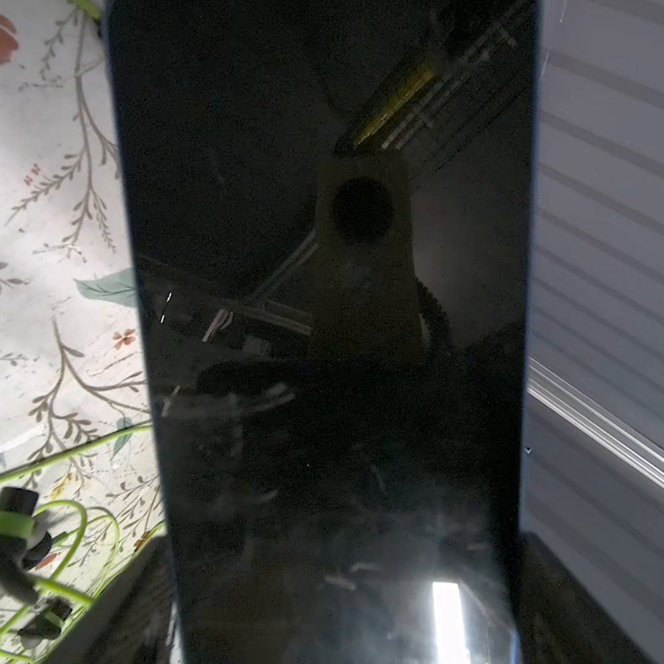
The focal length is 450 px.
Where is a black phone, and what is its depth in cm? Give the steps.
Location: (310, 496)
Opposite edges: (141, 311), (525, 311)
Span in pixels = 525 - 141 = 384 px
Physical span ≈ 6.3 cm
Depth = focal length · physical span / span in pixels = 450 · 6.3 / 384 = 7.4 cm
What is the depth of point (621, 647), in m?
0.066
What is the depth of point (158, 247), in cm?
7.3
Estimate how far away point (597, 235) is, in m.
0.506
